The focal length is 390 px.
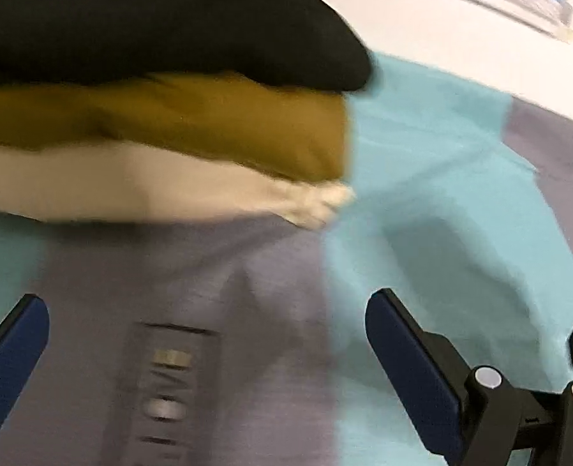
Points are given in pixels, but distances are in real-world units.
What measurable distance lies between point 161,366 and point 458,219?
0.221 m

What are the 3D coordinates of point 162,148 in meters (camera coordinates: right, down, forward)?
(-0.059, -0.040, 0.177)

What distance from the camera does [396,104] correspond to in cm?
39.6

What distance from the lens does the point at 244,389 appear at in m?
0.161

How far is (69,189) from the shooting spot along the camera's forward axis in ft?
0.557

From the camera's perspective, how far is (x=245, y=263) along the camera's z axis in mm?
205

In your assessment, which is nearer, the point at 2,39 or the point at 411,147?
the point at 2,39

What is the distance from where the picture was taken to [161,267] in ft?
0.630

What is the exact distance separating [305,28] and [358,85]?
5.1 cm

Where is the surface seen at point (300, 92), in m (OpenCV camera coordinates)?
(0.009, -0.072, 0.194)

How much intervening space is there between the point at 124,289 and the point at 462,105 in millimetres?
392

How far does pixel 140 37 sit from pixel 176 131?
47 millimetres

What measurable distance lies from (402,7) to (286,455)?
395mm

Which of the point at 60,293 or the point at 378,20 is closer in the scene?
the point at 60,293

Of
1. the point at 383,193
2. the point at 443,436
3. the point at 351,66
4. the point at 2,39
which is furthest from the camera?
the point at 383,193

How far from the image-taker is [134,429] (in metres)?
0.135

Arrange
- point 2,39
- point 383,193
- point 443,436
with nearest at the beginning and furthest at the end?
point 443,436
point 2,39
point 383,193

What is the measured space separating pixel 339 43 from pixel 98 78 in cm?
12.4

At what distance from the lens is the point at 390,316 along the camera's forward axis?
100mm

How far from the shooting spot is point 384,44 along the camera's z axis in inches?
14.39

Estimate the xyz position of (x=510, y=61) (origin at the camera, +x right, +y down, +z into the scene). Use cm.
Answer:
(27.5, -18.2, 37.4)

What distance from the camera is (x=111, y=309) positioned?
0.555ft

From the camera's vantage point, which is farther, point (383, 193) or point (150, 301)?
point (383, 193)
